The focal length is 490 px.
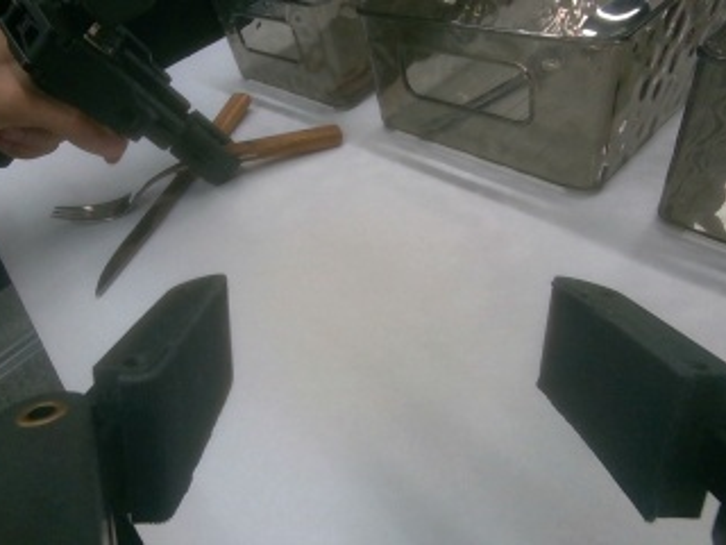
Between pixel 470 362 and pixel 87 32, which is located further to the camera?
pixel 87 32

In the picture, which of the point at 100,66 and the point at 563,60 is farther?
the point at 100,66

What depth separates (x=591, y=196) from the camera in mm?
248

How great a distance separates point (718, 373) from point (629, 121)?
0.200m

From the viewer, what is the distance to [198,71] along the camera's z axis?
0.480 metres

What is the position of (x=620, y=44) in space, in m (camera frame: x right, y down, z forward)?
(0.100, -0.088, 0.194)

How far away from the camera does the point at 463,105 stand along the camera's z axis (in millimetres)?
267

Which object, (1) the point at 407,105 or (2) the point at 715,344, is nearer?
(2) the point at 715,344

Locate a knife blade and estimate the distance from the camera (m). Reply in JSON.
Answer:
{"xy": [134, 246], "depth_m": 0.298}

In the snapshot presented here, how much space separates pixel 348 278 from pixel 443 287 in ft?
0.154

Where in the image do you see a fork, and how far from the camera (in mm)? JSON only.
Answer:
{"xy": [94, 210], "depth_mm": 337}

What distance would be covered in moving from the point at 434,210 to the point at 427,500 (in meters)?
0.150

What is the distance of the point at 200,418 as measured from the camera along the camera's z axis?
0.264 ft

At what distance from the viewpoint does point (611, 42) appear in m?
0.194

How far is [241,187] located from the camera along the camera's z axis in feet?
1.050

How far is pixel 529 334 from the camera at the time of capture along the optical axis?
200 mm

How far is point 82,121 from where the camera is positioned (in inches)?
10.48

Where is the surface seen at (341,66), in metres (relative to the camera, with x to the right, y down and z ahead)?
(-0.015, -0.142, 0.341)

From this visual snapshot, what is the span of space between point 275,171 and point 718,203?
0.238m
